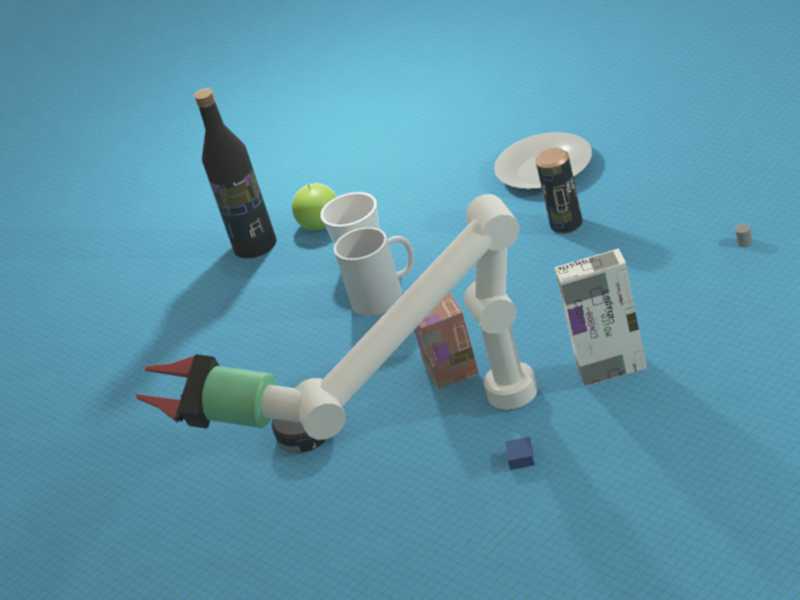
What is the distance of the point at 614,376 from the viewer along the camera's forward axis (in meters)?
2.65

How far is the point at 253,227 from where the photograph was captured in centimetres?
308.4

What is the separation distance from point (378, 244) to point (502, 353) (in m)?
0.39

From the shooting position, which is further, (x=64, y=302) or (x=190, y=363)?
(x=64, y=302)

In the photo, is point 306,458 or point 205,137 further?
point 205,137

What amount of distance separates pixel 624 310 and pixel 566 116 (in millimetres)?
734

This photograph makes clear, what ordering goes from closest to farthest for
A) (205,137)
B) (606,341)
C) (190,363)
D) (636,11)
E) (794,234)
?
1. (190,363)
2. (606,341)
3. (794,234)
4. (205,137)
5. (636,11)

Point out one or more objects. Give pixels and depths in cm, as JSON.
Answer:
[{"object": "cap", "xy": [743, 235], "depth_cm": 281.2}, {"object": "box", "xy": [446, 344], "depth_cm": 268.5}]

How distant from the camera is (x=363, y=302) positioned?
9.501 feet

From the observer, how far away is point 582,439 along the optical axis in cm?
256.5

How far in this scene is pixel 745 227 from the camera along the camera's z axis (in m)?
2.82

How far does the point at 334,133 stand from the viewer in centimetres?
338.1

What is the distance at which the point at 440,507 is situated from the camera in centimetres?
252.2

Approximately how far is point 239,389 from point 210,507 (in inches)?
12.41

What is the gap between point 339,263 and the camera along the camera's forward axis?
2875 mm

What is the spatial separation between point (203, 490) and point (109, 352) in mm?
421

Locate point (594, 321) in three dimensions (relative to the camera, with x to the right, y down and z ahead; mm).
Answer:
(270, 30, 2590)

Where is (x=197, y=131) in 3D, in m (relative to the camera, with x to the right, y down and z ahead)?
(-0.380, -0.316, 3.505)
